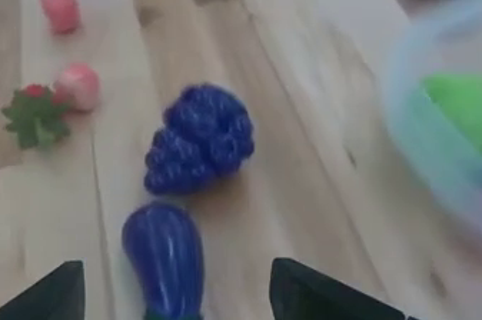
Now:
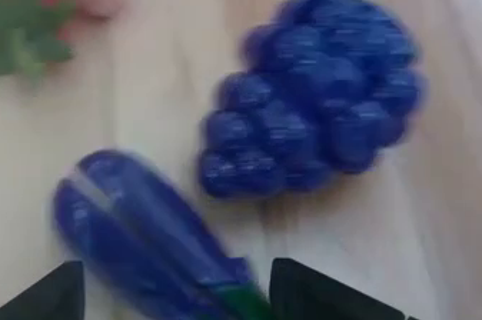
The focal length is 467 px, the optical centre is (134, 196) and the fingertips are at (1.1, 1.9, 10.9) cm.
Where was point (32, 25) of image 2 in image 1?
[46, 117]
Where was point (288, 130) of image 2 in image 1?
[186, 150]
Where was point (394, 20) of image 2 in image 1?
[231, 95]
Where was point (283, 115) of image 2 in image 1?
[183, 143]
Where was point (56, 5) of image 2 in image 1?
[60, 105]
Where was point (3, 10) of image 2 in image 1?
[30, 109]
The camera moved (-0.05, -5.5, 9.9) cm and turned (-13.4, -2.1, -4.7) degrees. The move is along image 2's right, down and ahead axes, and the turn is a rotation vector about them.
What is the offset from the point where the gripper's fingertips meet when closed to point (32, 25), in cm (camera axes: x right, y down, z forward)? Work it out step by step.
Same point in image 1: (46, 117)
Lens distortion: small
With the camera's turn undone = (46, 117) rotated by (13.4, 2.1, 4.7) degrees = (70, -8)
Parallax in x = 70 − 32 = 38 px
Pixels from centre = 70 − 134 = -64 px
Depth = (focal length × move right − pixels from centre × move ahead) / parallax = (467 × (-0.05) − (-64) × 9.9) / 38 = (-23.35 − (-633.6)) / 38 = 610.25 / 38 = 16.1 cm
Right of the camera = (x − centre x) × depth / focal length = (32 − 134) × 16.1 / 467 = -3.5 cm
Down from the camera = (y − centre y) × depth / focal length = (25 − 196) × 16.1 / 467 = -5.9 cm
Offset = (right, down, depth) − fingertips = (-3.5, -5.9, 16.1) − (1.1, 1.9, 10.9) = (-4.6, -7.8, 5.2) cm
If I closed now, would that point be between the fingertips? no
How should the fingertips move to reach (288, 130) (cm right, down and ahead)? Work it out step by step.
Same point in image 1: (186, 150)
Lens distortion: small
With the camera's turn undone = (186, 150) rotated by (13.4, 2.1, 4.7) degrees = (215, 40)
Parallax in y = 40 − 130 = -90 px
Pixels from centre = 40 − 196 = -156 px
Depth = (focal length × move down − pixels from centre × move ahead) / parallax = (467 × (-5.5) − (-156) × 9.9) / (-90) = (-2568.5 − (-1544.4)) / (-90) = -1024.1 / (-90) = 11.4 cm
Right of the camera = (x − centre x) × depth / focal length = (288 − 134) × 11.4 / 467 = 3.8 cm
Down from the camera = (y − centre y) × depth / focal length = (130 − 196) × 11.4 / 467 = -1.6 cm
Offset = (right, down, depth) − fingertips = (3.8, -1.6, 11.4) − (1.1, 1.9, 10.9) = (2.7, -3.5, 0.5) cm
If I closed now, would that point be between the fingertips? no
